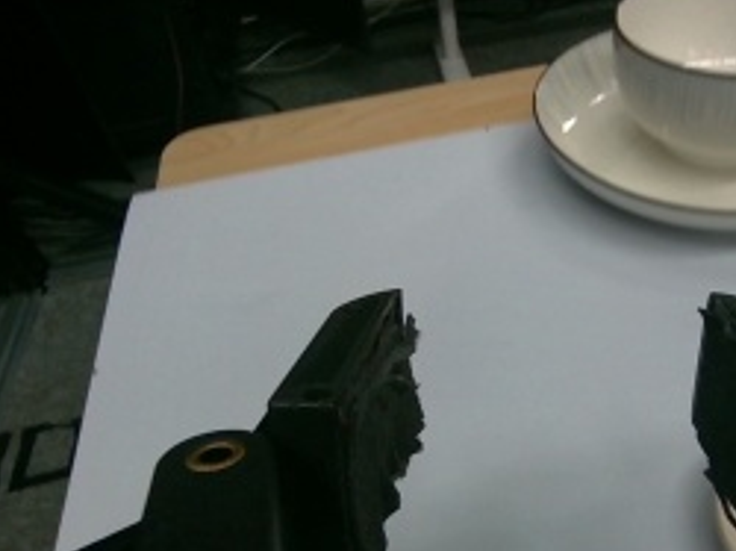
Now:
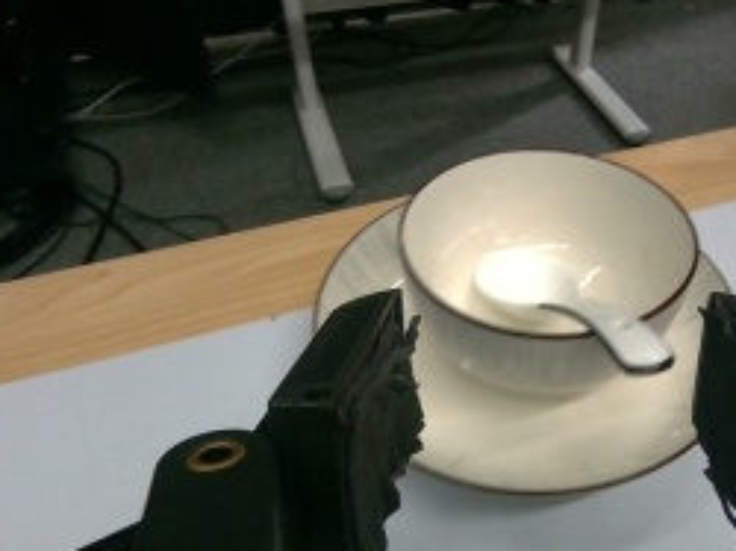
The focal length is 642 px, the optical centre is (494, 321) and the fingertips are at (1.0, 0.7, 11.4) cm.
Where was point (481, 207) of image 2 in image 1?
[675, 21]
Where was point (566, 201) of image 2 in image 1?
out of view
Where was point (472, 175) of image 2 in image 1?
out of view
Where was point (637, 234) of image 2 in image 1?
out of view
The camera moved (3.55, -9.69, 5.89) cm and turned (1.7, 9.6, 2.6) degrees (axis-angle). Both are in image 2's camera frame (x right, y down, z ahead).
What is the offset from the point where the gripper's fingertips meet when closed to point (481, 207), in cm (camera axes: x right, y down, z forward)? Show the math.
Same point in image 1: (675, 21)
Lens distortion: small
With the camera's turn undone = (675, 21) rotated by (-1.7, -9.6, -2.6) degrees = (549, 47)
Disparity in y = 47 - 207 = -160 px
Pixels from centre = 47 - 321 = -274 px
Depth = (focal length * move down - pixels from centre * move ahead) / disparity = (642 * (-9.69) - (-274) * 5.89) / (-160) = (-6220.98 - (-1613.86)) / (-160) = -4607.12 / (-160) = 28.8 cm
Right of the camera = (x - centre x) * depth / focal length = (481 - 494) * 28.8 / 642 = -0.6 cm
Down from the camera = (y - centre y) * depth / focal length = (207 - 321) * 28.8 / 642 = -5.1 cm
From the fingertips = (right, down, depth) - fingertips = (-0.6, -5.1, 28.8) - (1.0, 0.7, 11.4) = (-1.6, -5.8, 17.4) cm
Between the fingers? no
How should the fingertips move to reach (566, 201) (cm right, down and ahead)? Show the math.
Same point in image 1: out of view, so can't triangulate
Estimated depth ~ 28.6 cm
Right of the camera = (x - centre x) * depth / focal length = (566 - 494) * 28.6 / 642 = 3.2 cm
Down from the camera = (y - centre y) * depth / focal length = (201 - 321) * 28.6 / 642 = -5.3 cm
From the fingertips = (right, down, depth) - fingertips = (3.2, -5.3, 28.6) - (1.0, 0.7, 11.4) = (2.2, -6.0, 17.2) cm
Between the fingers? no
